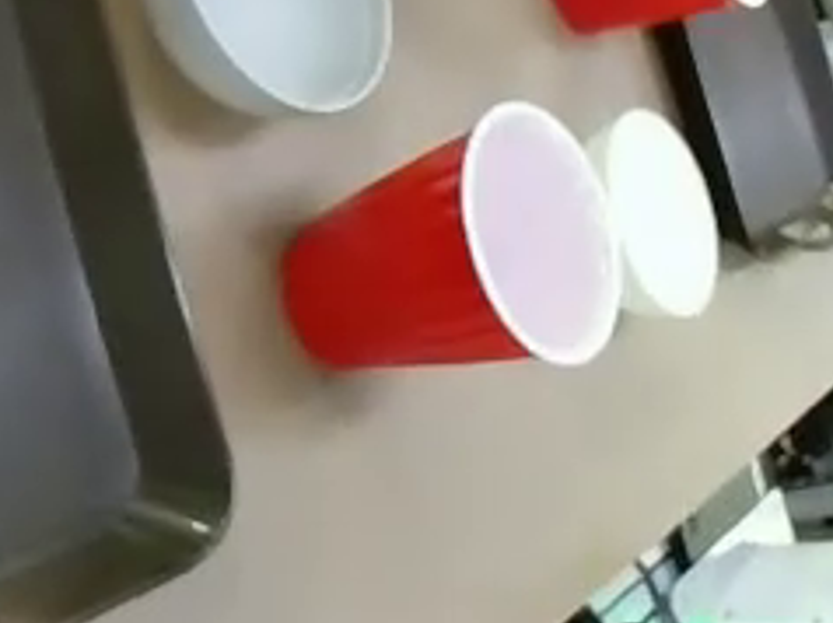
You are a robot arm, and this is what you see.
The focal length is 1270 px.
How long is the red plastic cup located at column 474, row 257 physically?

12.6 centimeters

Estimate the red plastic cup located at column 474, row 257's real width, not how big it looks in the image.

8.2 centimeters

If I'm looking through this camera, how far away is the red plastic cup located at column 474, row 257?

44.5 centimeters

